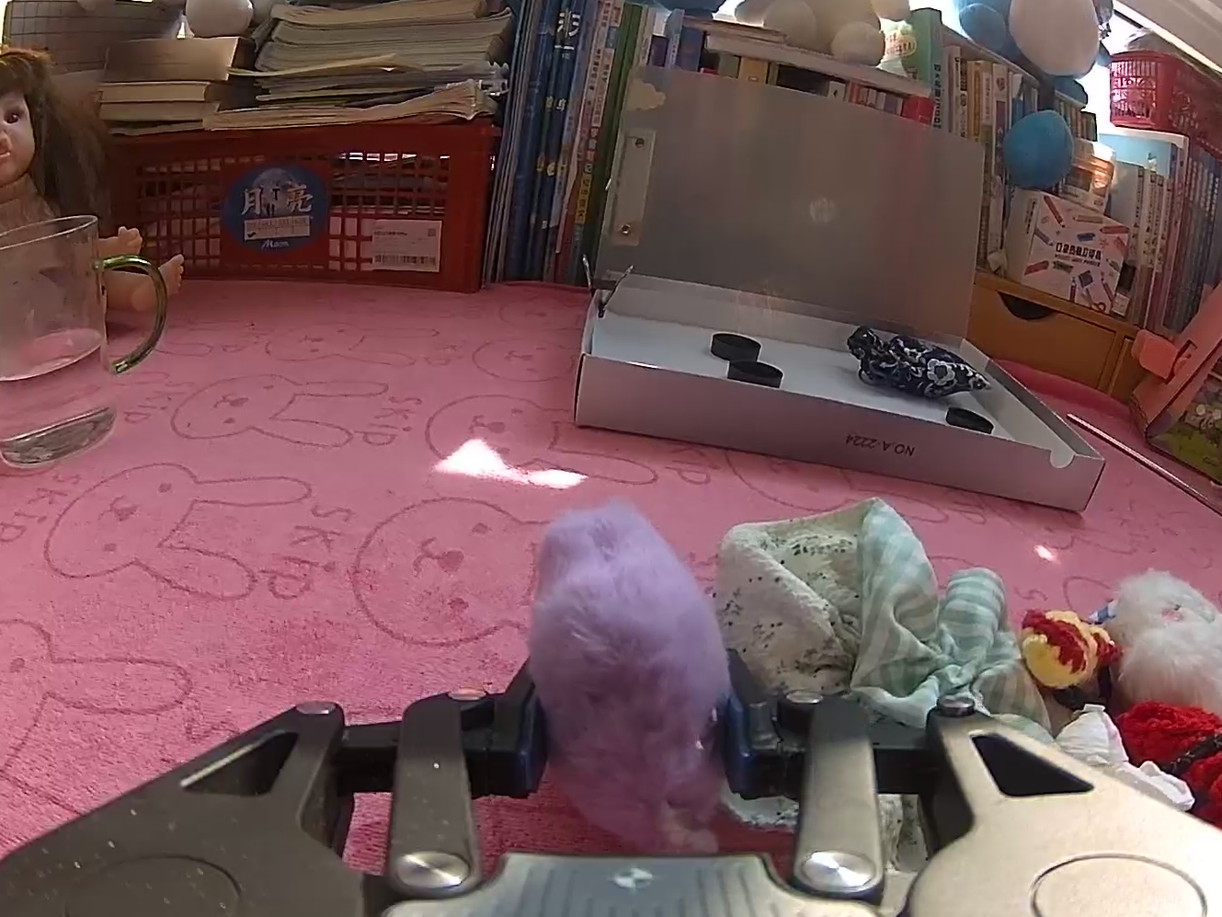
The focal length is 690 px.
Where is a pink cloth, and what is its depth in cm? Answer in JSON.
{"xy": [327, 480], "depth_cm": 25.6}
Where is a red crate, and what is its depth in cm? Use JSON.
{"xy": [379, 202], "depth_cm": 49.7}
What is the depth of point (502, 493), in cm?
26.8
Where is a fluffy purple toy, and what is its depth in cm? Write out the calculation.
Position in the image: (629, 671)
Edge pixels: (533, 676), (727, 676)
Span in pixels = 727 - 533 = 194 px
True span ≈ 3.5 cm
Distance = focal length · true span / span in pixels = 690 · 3.5 / 194 = 12.4 cm
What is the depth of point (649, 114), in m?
0.494
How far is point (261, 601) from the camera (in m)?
0.191
